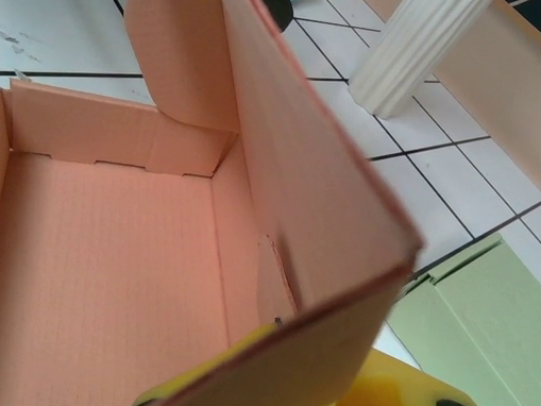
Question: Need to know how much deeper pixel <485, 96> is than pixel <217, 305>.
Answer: Approx. 34.3 cm

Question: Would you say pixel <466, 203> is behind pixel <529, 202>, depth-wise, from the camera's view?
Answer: No

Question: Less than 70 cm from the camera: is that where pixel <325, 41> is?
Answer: Yes

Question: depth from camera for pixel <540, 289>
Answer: Approx. 26.7 cm

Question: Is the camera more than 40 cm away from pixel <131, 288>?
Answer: No

